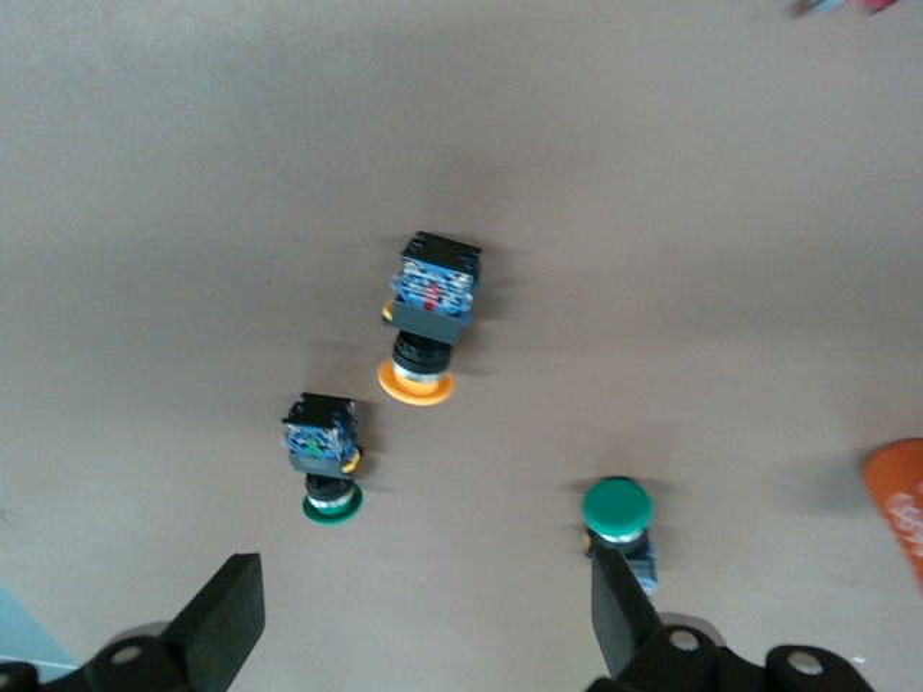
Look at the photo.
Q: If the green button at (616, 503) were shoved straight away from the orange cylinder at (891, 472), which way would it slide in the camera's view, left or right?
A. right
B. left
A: B.
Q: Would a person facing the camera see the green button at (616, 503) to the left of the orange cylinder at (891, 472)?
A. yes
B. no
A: B.
